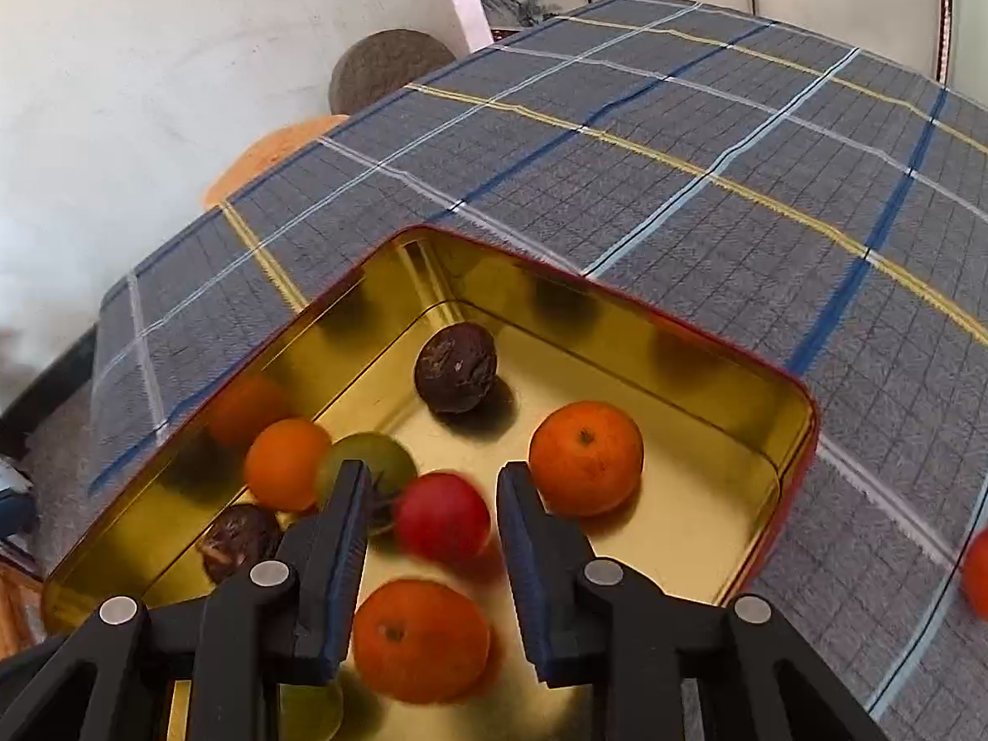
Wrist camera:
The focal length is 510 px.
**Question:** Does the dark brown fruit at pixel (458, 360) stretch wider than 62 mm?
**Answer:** no

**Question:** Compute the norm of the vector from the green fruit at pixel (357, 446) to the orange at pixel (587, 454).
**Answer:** approximately 76 mm

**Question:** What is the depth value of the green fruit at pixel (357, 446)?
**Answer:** approximately 170 mm

